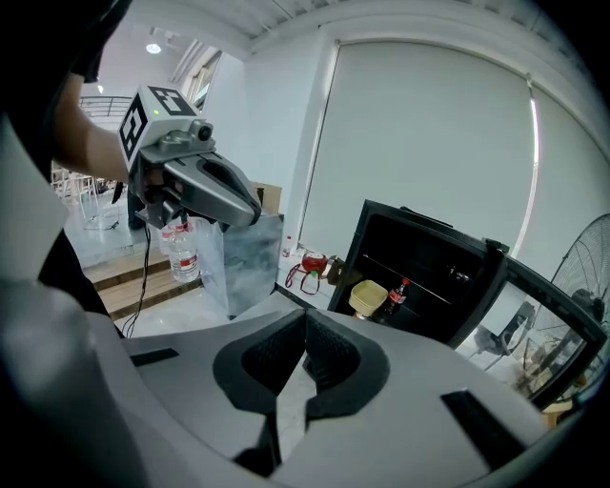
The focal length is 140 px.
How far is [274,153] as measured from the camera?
44.49 inches

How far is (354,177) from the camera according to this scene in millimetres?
1073

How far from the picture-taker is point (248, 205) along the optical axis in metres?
0.134

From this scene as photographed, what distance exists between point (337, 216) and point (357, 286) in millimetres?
755

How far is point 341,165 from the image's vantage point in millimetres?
1099

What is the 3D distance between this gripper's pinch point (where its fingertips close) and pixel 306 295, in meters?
1.222

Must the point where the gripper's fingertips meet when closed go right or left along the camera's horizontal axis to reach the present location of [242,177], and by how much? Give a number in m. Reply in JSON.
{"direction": "left", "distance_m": 0.071}

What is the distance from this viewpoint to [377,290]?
58.2 centimetres

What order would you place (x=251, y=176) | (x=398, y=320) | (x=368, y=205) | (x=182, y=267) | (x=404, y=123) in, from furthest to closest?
(x=251, y=176)
(x=182, y=267)
(x=404, y=123)
(x=398, y=320)
(x=368, y=205)

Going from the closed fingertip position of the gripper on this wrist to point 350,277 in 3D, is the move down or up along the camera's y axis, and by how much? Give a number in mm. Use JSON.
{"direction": "down", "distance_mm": 83}

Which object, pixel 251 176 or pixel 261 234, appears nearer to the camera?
pixel 261 234

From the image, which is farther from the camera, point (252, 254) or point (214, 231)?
point (252, 254)

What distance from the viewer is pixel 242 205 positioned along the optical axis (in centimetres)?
12.9

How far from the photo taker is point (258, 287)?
1201mm

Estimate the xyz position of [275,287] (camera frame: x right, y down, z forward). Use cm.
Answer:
(-31.0, 48.4, 143.5)

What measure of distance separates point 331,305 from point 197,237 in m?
1.172

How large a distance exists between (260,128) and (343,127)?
0.779m

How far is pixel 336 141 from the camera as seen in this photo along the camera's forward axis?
3.508 feet

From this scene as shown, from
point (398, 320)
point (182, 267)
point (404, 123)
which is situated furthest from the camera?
point (182, 267)

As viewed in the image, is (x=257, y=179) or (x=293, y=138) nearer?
(x=293, y=138)

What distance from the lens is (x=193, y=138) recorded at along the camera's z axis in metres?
0.117

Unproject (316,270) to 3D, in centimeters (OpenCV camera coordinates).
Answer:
(9.0, 24.2, 116.2)

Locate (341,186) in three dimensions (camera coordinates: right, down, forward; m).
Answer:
(0.297, -0.451, 1.138)

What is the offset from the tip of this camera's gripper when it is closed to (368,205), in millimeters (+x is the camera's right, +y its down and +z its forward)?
(203, -164, 319)

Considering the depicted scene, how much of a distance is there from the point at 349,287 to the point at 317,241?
83.5cm

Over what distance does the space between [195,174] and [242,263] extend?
94.5 cm

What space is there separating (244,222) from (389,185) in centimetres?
113.8
